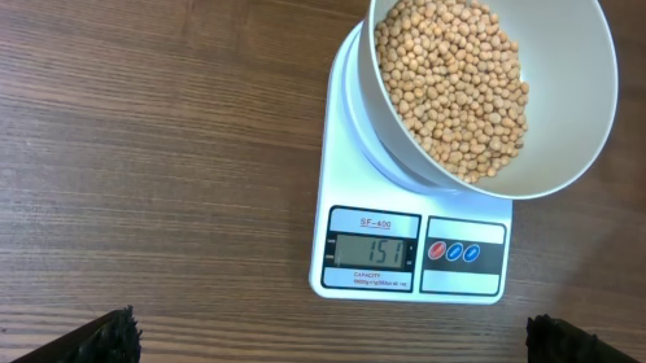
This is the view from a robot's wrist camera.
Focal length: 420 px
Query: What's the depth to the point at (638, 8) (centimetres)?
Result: 41.2 centimetres
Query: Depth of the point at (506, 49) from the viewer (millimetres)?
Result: 295 millimetres
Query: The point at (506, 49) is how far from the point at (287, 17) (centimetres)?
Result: 16.0 centimetres
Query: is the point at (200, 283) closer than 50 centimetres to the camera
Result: yes
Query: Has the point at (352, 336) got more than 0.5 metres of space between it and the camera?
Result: no
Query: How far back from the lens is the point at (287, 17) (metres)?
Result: 0.312 metres
